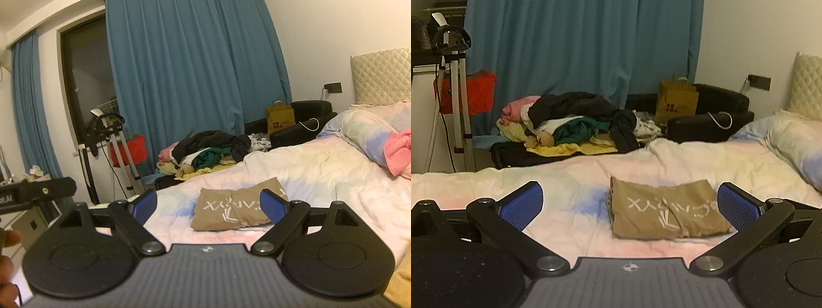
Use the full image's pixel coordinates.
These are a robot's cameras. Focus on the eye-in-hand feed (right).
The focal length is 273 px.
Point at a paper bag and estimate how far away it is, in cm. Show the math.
Position in the image: (676, 99)
Opposite edges: (657, 99), (697, 103)
Apparent span = √((697 − 657)² + (103 − 99)²) = 40 px
Actual span ≈ 29.7 cm
Distance from the camera = focal length × actual span ÷ apparent span = 273 × 29.7 ÷ 40 = 202.7 cm
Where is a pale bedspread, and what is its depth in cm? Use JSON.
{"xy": [571, 182], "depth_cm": 76.4}
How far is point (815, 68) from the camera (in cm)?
132.2
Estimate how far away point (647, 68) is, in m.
2.170
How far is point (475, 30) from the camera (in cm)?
152.6
